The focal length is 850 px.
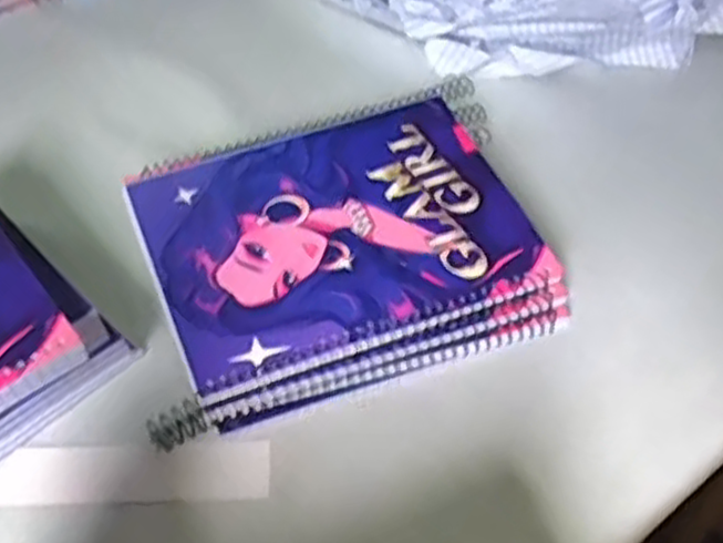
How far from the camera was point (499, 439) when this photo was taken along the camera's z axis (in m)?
0.415

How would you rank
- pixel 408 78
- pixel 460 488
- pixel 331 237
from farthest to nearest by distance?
pixel 408 78 > pixel 331 237 > pixel 460 488

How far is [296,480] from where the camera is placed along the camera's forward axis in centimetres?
40.5

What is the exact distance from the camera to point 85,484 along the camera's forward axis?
396 mm

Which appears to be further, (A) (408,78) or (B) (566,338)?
(A) (408,78)

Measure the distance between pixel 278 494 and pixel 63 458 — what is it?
10.6cm

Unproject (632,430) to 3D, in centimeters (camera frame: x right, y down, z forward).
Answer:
(13.7, 8.0, 43.5)

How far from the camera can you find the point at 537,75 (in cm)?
59.1

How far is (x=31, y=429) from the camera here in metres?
0.407

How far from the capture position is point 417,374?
1.424ft

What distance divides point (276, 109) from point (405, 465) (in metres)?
0.296

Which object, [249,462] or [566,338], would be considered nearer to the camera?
[249,462]

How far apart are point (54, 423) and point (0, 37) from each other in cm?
34.0

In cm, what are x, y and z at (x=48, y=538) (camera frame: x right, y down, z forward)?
(-14.3, 12.1, 37.9)

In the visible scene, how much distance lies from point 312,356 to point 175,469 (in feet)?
0.281

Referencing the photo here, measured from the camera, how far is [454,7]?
1.834ft

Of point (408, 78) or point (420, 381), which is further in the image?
point (408, 78)

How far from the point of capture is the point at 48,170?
0.533 metres

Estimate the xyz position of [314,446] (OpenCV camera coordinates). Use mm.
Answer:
(-23, 86, 415)

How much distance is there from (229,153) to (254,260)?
3.24 inches

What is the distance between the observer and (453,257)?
443mm

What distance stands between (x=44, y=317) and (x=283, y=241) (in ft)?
0.439

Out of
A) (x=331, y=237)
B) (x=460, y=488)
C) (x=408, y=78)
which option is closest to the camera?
(x=460, y=488)
